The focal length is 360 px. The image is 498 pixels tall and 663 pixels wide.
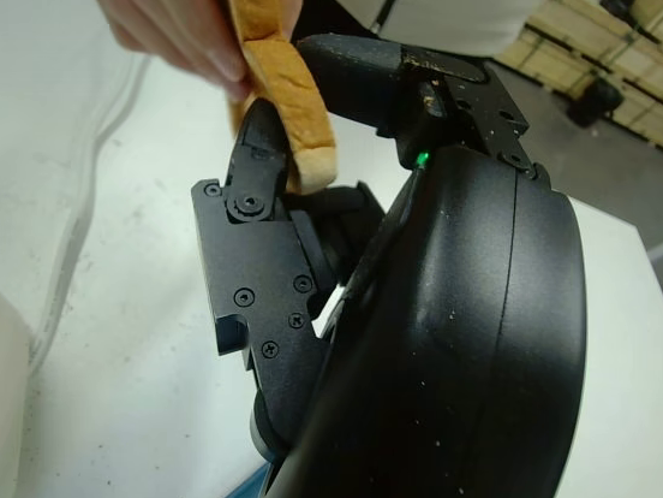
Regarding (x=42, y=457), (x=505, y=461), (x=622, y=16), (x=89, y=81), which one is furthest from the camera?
(x=622, y=16)

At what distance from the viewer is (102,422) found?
0.196 metres

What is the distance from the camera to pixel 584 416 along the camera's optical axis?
32.2 cm

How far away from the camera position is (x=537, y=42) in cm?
228.1

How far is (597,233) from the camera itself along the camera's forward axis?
0.466 meters

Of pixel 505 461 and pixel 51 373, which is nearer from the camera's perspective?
pixel 505 461

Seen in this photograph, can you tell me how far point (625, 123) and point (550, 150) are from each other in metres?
0.942

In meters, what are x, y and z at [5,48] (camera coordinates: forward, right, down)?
(0.293, -0.283, -0.173)

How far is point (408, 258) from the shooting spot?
0.204 ft

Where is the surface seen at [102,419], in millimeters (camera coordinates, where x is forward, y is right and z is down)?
(197, -124, 92)

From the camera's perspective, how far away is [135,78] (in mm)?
325

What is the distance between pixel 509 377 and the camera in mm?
55

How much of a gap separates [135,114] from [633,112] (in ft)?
10.691

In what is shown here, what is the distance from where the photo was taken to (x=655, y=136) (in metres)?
2.540

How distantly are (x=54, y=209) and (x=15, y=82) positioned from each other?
0.444ft

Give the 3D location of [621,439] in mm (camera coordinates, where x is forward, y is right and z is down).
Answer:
(322, 254, 167)

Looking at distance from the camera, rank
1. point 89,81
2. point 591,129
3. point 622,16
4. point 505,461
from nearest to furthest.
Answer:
point 505,461 → point 89,81 → point 622,16 → point 591,129

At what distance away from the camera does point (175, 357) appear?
0.225 metres

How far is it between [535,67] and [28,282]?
9.703 ft

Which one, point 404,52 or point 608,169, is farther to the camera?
point 608,169

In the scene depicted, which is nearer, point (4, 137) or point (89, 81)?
point (4, 137)

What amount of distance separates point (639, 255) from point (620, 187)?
2.237 meters
